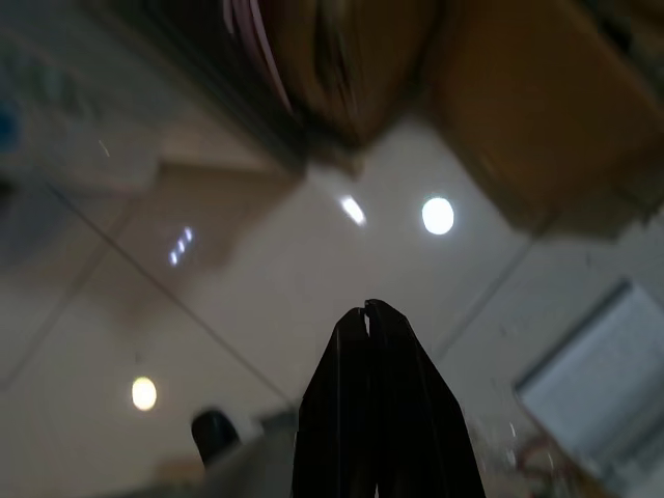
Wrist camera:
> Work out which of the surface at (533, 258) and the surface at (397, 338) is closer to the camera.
the surface at (397, 338)
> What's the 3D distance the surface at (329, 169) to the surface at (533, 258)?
around 35.4 cm
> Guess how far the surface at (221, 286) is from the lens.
around 71.2 cm
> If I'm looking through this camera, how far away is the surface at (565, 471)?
around 57.6 cm
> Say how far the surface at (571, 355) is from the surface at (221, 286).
around 56.1 cm
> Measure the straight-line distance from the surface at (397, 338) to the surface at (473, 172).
around 63.6 cm
